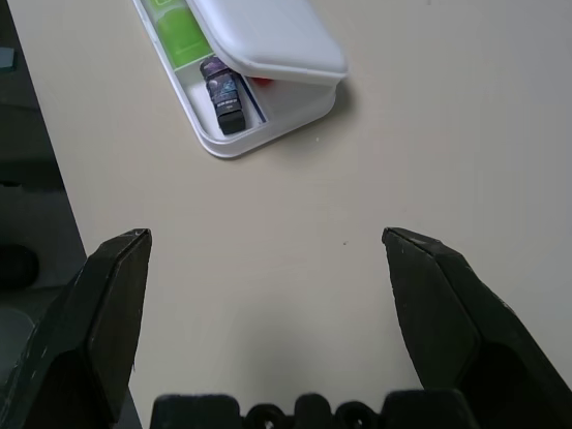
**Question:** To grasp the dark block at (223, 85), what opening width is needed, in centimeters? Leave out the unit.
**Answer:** 1.7

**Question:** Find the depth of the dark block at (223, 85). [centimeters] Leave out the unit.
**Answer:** 24.2

